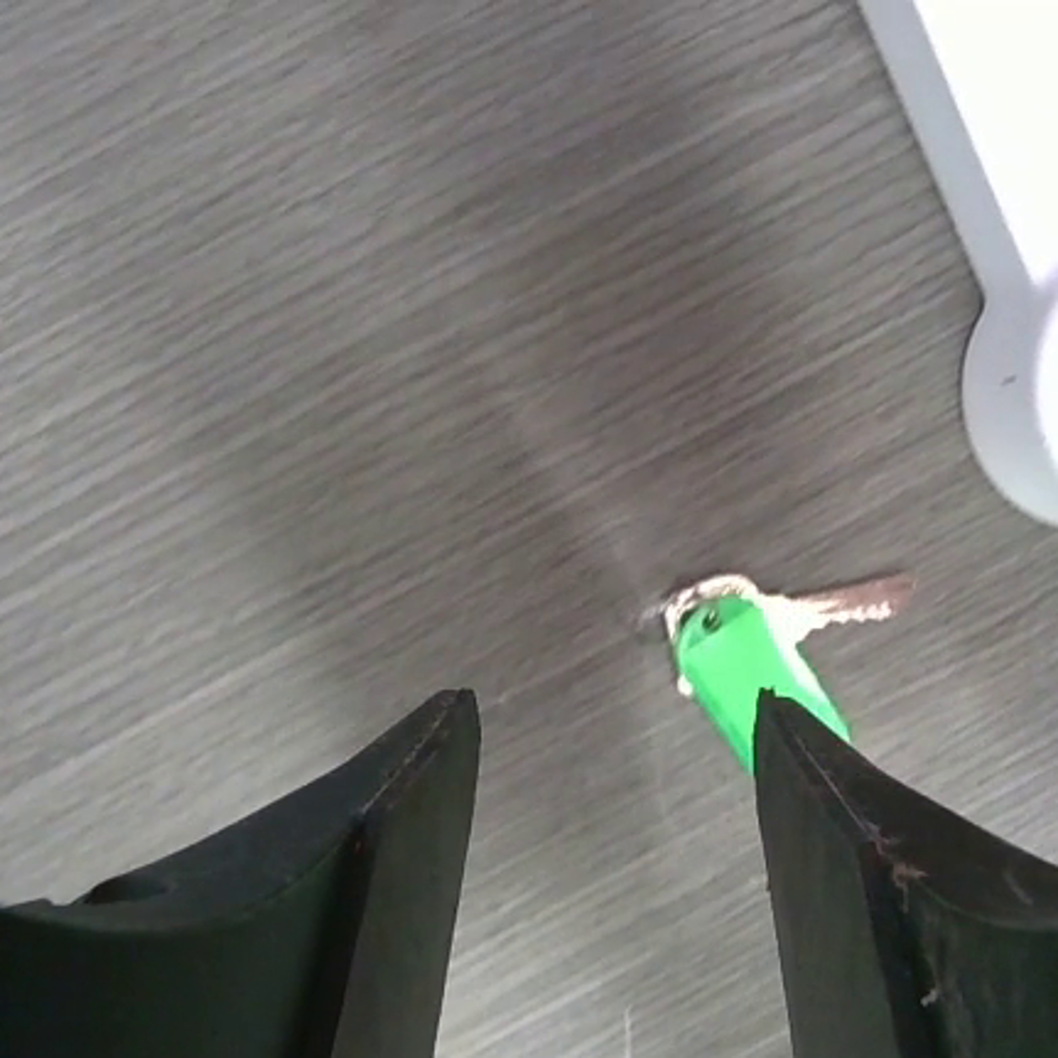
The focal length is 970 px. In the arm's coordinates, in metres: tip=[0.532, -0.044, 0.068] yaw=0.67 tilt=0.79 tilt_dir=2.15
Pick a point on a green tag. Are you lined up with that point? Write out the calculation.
Green tag: at (730, 651)
Going straight down, the gripper lands at: (594, 665)
Error right in the picture: about 0.028 m
Error up in the picture: about 0.003 m
Picture right, in the arm's axes = (cos(yaw), sin(yaw)) = (cos(0.67), sin(0.67)) = (0.784, 0.621)
Picture up, in the arm's axes = (-sin(yaw), cos(yaw)) = (-0.621, 0.784)
Move = error right * picture right + error up * picture up = 0.028 * (0.784, 0.621) + 0.003 * (-0.621, 0.784) = (0.020, 0.020) m
New position = tip + move = (0.532, -0.044) + (0.020, 0.020) = (0.552, -0.024) m
Length of the move = sqrt(0.020^2 + 0.020^2) = 0.028 m
Lined up (within 0.02 m)? 0.028 >= 0.02, so no
